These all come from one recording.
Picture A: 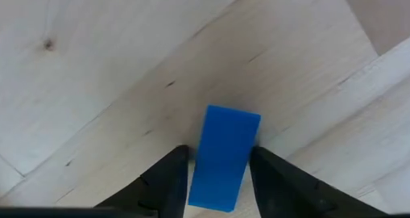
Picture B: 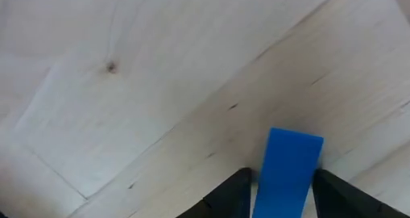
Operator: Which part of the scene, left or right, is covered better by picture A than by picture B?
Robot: right
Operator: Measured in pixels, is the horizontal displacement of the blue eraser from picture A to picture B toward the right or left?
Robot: right
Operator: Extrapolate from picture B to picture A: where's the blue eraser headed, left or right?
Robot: left
